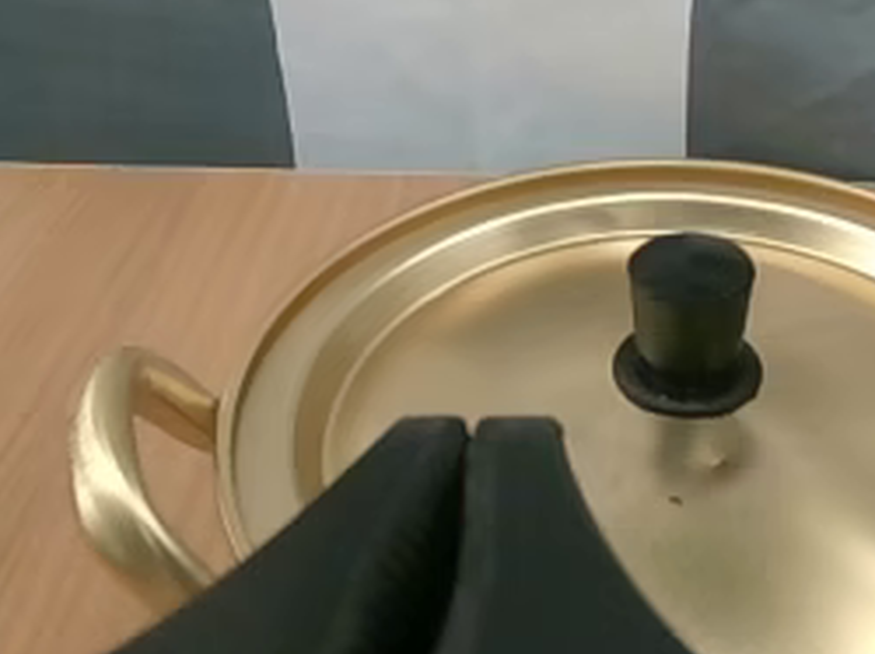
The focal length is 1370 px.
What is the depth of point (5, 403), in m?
0.357
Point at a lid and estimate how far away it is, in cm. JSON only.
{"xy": [866, 463], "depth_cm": 24.1}
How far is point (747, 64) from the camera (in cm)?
46.4
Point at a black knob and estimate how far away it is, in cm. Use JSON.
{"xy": [687, 361], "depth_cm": 24.3}
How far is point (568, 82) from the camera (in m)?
0.476
